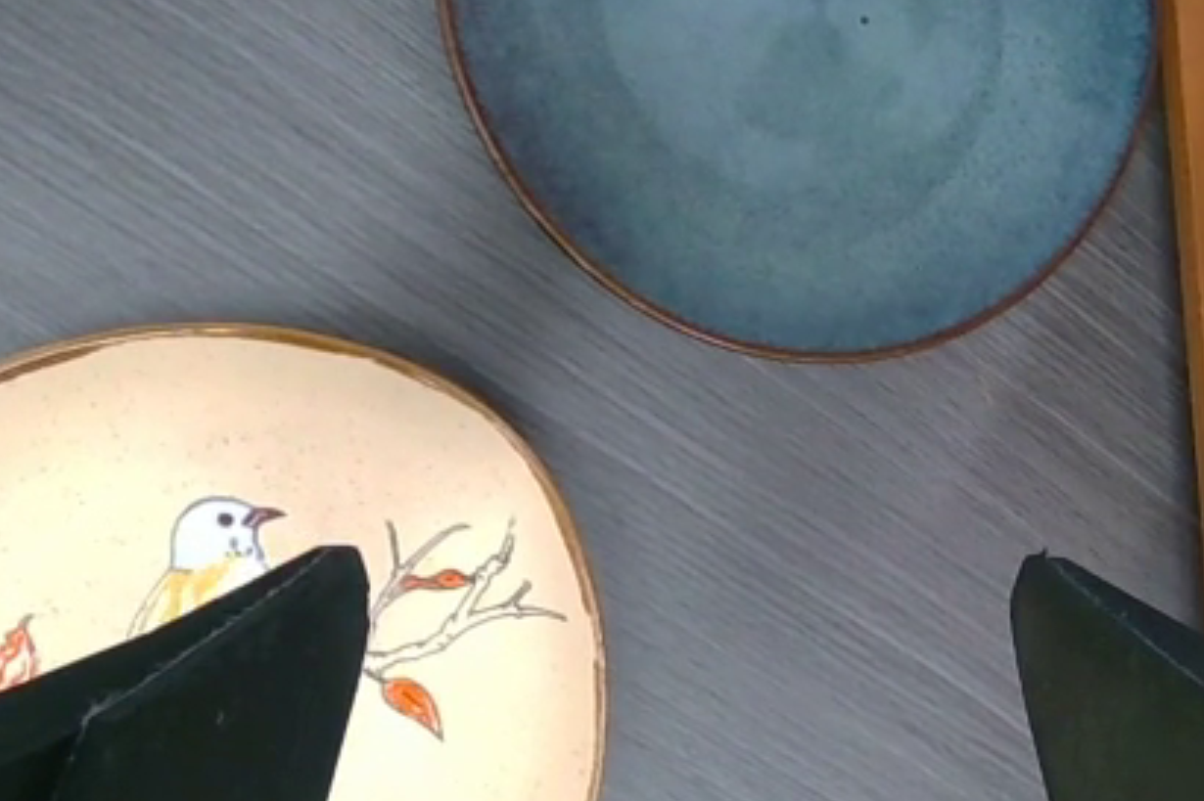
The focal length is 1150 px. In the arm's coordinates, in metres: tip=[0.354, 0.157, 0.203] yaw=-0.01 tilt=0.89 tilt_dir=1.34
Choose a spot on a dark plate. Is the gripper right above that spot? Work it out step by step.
Dark plate: at (794, 39)
Spot straight below the gripper: (533, 492)
Offset right in the picture: about 0.077 m
Offset up in the picture: about 0.130 m
Picture right, in the arm's axes = (cos(yaw), sin(yaw)) = (cos(-0.01), sin(-0.01)) = (1.000, -0.010)
Picture up, in the arm's axes = (-sin(yaw), cos(yaw)) = (0.010, 1.000)
Move = offset right * picture right + offset up * picture up = 0.077 * (1.000, -0.010) + 0.130 * (0.010, 1.000) = (0.078, 0.129) m
Goal = tip + move = (0.354, 0.157) + (0.078, 0.129) = (0.432, 0.286) m
Distance to move = sqrt(0.078^2 + 0.129^2) = 0.151 m
Lined up (within 0.02 m)? 0.151 >= 0.02, so no
